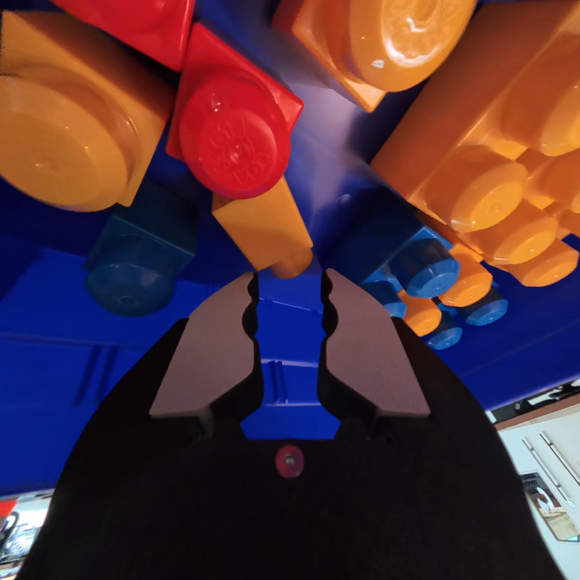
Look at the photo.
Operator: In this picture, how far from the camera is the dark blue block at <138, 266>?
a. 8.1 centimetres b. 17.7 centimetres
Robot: a
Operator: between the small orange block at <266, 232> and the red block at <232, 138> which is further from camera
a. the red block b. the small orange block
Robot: b
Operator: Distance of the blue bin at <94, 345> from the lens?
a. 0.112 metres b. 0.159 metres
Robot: a
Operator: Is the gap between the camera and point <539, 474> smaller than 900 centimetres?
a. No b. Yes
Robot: b
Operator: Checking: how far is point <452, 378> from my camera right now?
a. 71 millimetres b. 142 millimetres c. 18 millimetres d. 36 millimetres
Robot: a
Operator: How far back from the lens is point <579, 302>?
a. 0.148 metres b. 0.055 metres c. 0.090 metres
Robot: a
